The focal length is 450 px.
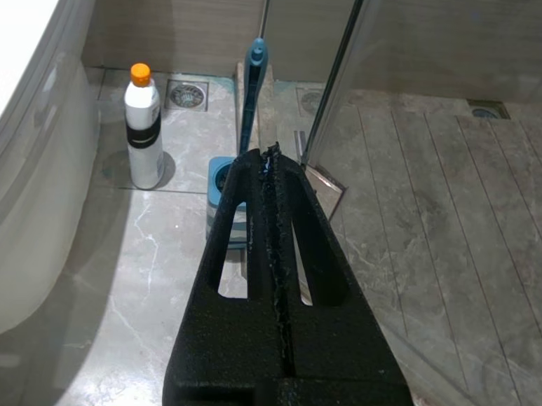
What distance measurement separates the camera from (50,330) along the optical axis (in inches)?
26.39

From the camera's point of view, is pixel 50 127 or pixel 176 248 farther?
pixel 176 248

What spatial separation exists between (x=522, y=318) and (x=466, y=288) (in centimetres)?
9.0

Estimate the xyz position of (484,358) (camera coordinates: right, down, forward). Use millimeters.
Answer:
(317, 233, 721)

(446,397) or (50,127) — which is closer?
(50,127)

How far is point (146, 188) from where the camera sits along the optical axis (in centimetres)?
83.0

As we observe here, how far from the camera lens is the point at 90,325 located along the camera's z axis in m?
0.682

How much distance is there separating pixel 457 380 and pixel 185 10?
0.805 meters

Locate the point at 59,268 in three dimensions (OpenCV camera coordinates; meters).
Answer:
(-0.347, 0.108, 0.709)

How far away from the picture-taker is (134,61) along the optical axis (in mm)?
972

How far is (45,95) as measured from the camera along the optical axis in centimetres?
45.7

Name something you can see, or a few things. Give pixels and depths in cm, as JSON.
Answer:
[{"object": "orange cap", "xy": [141, 75], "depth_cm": 65.4}]

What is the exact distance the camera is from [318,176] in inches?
20.82

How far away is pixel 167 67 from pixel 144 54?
0.193 feet

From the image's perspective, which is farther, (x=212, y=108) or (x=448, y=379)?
(x=212, y=108)

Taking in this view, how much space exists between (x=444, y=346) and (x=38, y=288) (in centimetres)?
63.4

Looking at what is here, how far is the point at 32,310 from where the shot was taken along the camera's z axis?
67.9 cm

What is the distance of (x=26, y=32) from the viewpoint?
1.483 feet
